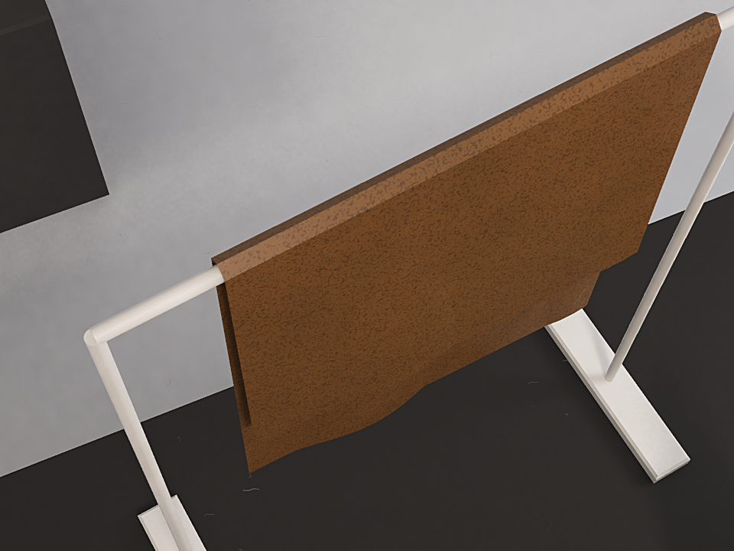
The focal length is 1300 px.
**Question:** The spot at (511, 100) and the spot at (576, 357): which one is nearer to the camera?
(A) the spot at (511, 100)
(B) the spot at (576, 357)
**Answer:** (B) the spot at (576, 357)

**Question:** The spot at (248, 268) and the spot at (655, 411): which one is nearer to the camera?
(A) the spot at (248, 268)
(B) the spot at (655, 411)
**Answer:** (A) the spot at (248, 268)

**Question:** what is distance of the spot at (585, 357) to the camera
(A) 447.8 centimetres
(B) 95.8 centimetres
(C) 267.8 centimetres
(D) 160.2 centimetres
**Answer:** (B) 95.8 centimetres

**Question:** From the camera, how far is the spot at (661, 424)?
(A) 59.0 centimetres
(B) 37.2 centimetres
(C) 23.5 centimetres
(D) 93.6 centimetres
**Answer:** (D) 93.6 centimetres

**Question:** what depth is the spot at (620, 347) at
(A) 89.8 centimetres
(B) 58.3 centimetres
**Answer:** (A) 89.8 centimetres

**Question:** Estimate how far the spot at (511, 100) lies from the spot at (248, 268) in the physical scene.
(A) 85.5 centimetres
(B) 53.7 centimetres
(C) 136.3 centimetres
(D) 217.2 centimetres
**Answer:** (C) 136.3 centimetres

